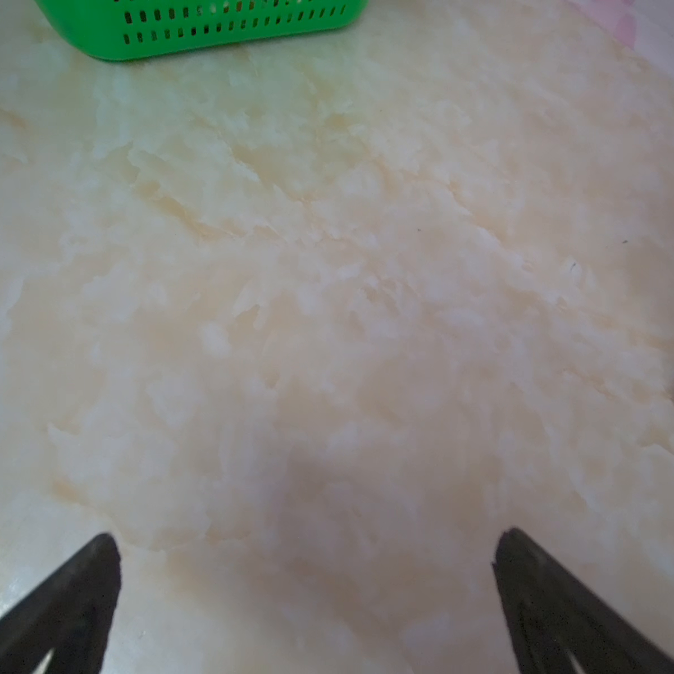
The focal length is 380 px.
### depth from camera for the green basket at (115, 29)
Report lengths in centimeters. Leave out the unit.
19

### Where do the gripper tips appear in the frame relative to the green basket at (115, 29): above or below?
below

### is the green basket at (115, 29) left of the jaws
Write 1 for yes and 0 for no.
1

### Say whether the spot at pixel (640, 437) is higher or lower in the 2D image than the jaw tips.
higher

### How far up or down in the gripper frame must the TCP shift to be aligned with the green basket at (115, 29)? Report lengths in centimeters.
up: 13

